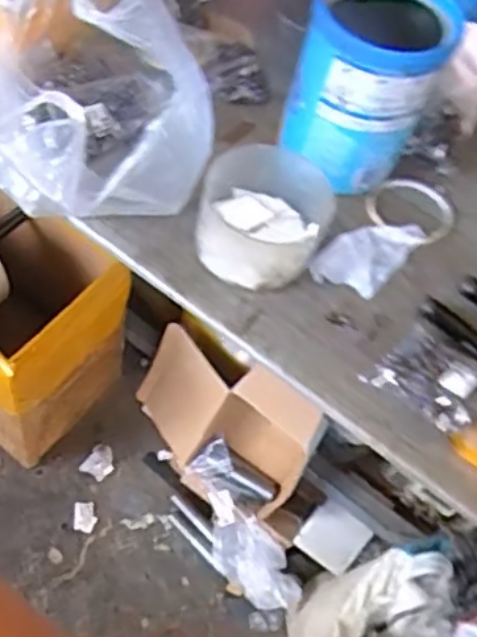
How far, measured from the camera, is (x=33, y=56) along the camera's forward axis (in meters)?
0.739

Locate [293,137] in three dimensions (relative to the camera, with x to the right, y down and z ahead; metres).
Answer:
(0.051, -0.179, 0.739)

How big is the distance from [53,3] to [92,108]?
11.0 centimetres

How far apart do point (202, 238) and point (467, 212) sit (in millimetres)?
273

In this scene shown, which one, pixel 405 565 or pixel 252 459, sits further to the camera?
pixel 252 459

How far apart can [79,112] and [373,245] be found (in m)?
0.307

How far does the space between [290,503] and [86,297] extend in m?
0.502

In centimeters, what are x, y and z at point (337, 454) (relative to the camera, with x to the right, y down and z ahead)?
(16.1, 22.8, 130.3)

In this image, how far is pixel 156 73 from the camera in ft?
2.691

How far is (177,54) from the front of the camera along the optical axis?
0.621 m

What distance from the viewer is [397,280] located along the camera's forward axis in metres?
0.728

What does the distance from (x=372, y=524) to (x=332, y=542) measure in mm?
71

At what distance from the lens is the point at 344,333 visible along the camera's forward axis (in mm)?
684

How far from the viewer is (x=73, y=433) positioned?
141.5cm

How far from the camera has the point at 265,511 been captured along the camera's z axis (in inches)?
50.49

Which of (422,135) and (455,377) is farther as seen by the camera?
(422,135)

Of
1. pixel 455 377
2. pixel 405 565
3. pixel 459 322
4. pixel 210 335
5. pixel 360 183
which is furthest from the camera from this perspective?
pixel 210 335

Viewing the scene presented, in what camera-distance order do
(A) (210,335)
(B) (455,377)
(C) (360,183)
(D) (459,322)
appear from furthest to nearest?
(A) (210,335) > (C) (360,183) > (D) (459,322) > (B) (455,377)

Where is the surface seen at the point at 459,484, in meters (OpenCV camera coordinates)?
(0.171, 0.131, 0.628)

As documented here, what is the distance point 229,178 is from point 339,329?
0.174 meters

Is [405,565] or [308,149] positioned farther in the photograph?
[405,565]

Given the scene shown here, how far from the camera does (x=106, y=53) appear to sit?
784 mm

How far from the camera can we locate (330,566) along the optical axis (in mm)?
1274
